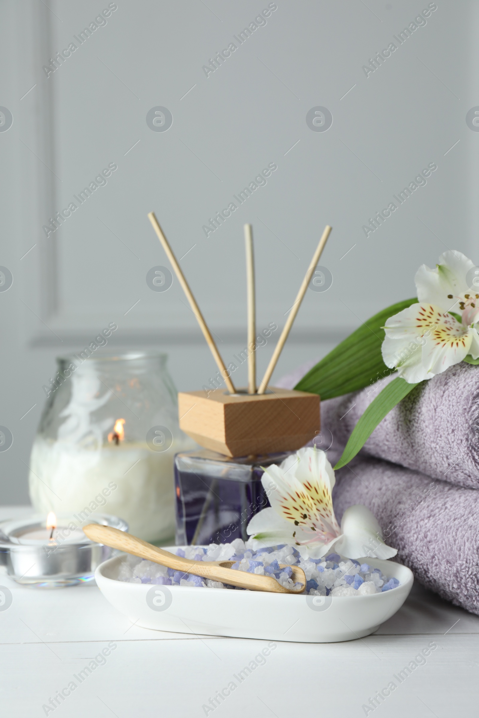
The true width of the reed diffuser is 8 cm.
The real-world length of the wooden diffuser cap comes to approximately 8 cm.
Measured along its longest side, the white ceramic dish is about 14 cm.
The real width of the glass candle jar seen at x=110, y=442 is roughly 10 cm.
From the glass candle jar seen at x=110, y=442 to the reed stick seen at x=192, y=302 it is 10 cm.
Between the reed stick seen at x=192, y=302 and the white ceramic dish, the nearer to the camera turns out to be the white ceramic dish.
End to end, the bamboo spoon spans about 12 cm.
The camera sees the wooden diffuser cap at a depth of 54 cm.
